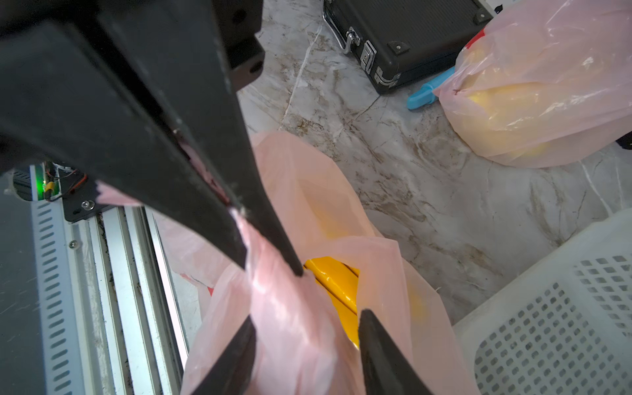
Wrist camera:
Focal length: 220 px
1. Is the white basket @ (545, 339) left or right of the robot hand?
Right
2. Give the along-axis distance from the fingertip plane to the white basket. I need it in centimetres. No need to be exact.
11 cm
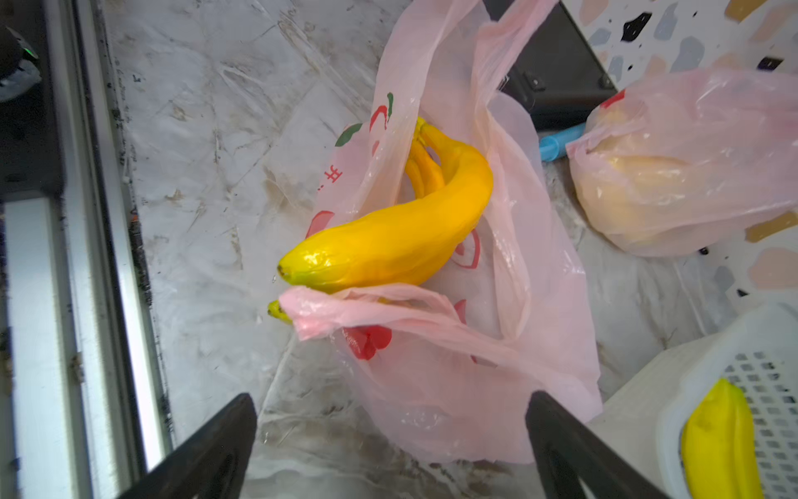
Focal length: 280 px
3. Is the white basket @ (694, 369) left or right of the robot hand?
Right
4. Give the along-axis distance from the fingertip plane to the white basket. I need it in centimetres. No need to be exact.
9 cm
